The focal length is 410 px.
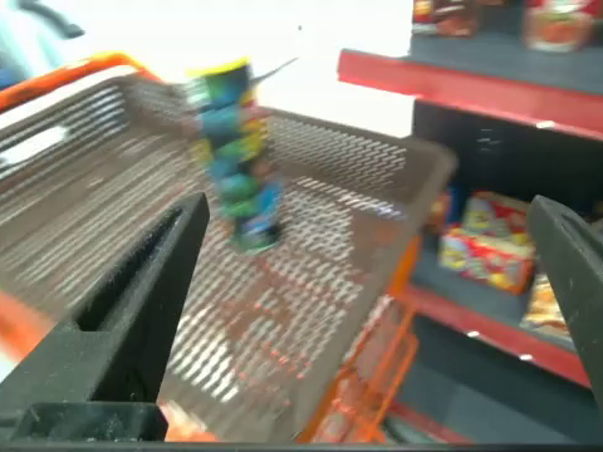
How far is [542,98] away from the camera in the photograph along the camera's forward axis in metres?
0.42

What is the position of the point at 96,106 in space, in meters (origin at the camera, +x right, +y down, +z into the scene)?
(-0.296, -0.173, 0.621)

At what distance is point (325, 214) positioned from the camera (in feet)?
1.61

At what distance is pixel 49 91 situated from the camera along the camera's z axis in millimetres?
632

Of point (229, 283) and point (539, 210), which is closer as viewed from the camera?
point (539, 210)

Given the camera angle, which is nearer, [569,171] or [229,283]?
[229,283]

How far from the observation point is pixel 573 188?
0.69 metres

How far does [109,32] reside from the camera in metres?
1.52

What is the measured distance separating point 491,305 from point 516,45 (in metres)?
0.42

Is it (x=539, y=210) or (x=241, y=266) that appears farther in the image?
(x=241, y=266)

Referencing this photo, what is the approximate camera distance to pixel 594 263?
90 mm

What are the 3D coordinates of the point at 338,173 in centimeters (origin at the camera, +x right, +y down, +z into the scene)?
(4.7, -6.5, 51.8)

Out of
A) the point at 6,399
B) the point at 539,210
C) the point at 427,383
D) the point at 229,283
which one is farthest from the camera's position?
the point at 427,383

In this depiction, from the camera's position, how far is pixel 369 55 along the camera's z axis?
516 mm

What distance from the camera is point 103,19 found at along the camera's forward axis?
1.50 metres

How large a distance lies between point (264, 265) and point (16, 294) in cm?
22.1

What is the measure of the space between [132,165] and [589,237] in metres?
0.56

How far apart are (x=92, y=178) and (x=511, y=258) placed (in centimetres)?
64.7

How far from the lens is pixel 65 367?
0.07 m

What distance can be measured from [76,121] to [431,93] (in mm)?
488

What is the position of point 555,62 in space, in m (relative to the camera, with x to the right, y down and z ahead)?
(0.297, -0.192, 0.459)

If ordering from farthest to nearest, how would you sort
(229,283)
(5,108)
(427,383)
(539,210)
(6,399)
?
(427,383)
(5,108)
(229,283)
(539,210)
(6,399)

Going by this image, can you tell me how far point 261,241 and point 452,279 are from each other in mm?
437
